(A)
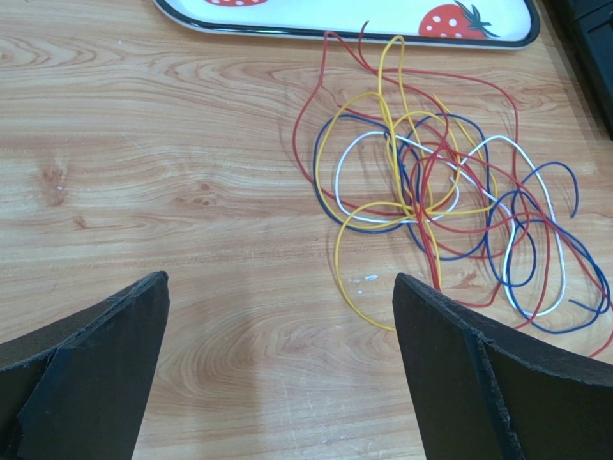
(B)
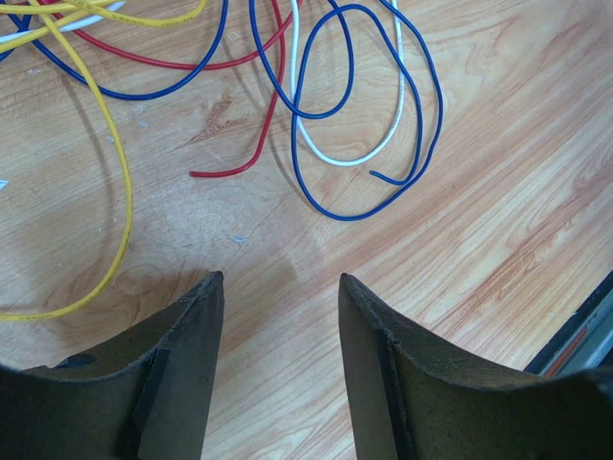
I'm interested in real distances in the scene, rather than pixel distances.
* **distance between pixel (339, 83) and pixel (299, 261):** 8 centimeters
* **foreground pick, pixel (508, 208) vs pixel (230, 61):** Pixel (230, 61)
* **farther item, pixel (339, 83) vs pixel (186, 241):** Pixel (339, 83)
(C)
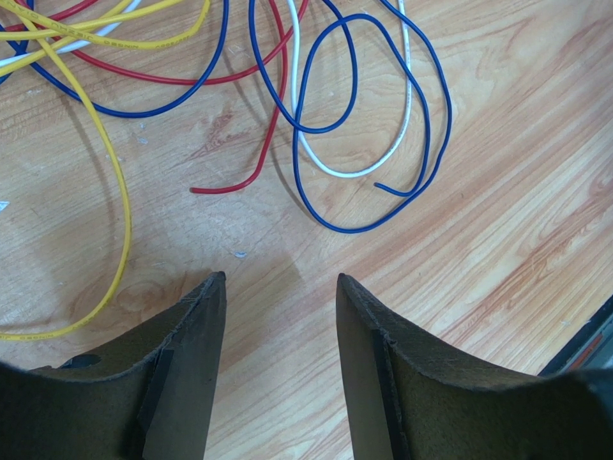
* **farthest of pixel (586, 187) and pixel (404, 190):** Pixel (586, 187)
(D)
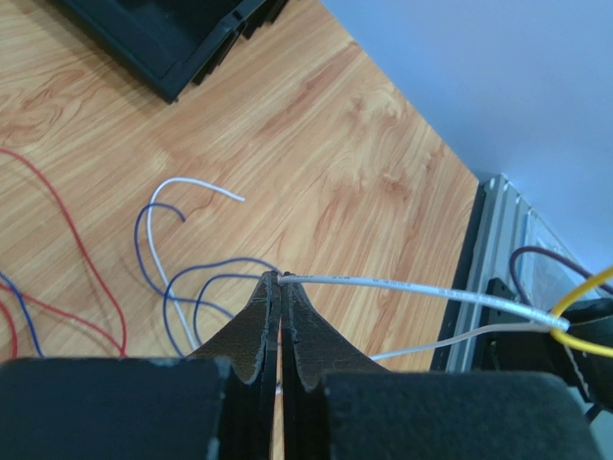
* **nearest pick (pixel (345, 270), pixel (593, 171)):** Pixel (345, 270)
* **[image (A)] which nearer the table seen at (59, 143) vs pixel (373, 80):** The table seen at (59, 143)
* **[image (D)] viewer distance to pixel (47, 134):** 25 centimeters
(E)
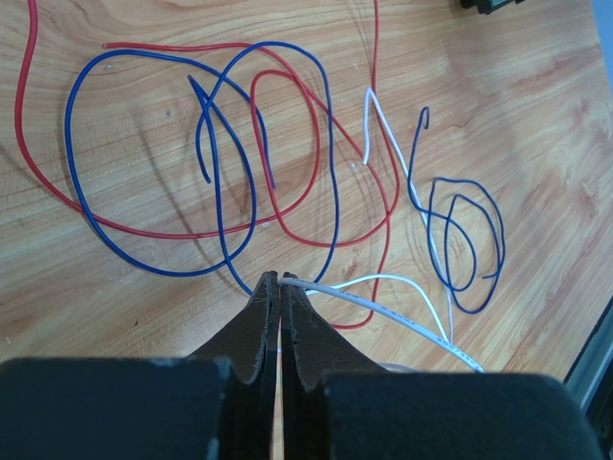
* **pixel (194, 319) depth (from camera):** 17 centimeters
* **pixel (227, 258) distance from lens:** 17 centimeters
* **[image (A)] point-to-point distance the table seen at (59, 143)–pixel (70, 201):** 4 centimeters
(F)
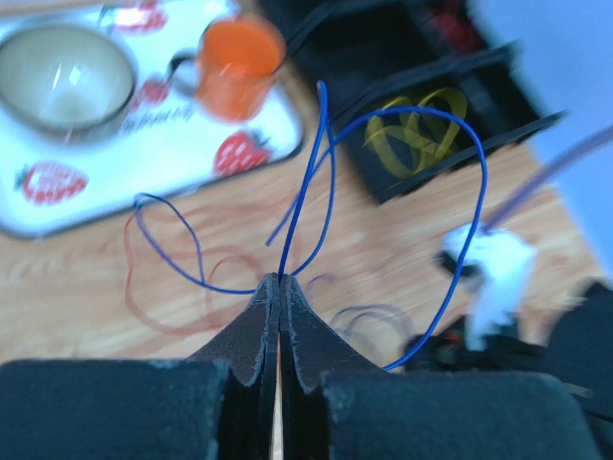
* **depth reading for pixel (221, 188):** 48 centimeters
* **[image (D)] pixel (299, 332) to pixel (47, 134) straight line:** 25 centimeters
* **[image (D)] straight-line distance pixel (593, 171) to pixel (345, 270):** 44 centimeters
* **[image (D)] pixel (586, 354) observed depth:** 34 centimeters
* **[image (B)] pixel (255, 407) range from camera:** 16 centimeters
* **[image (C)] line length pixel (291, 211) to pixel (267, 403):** 8 centimeters
